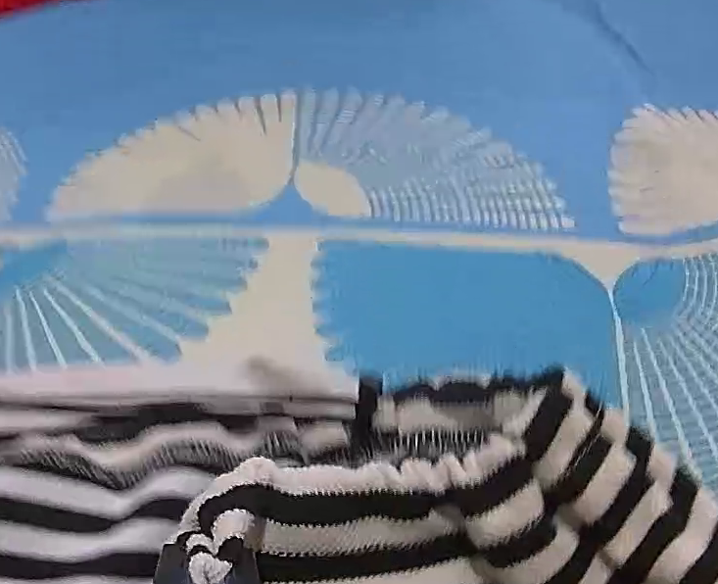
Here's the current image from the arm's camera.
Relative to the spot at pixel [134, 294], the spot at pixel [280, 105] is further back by 14.4 cm.
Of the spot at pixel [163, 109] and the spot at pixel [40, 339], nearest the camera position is the spot at pixel [40, 339].
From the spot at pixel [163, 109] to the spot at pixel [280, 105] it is 8.2 cm.
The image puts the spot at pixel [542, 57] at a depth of 53.2 cm.
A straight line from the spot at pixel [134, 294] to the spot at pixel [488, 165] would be 20.8 cm long.
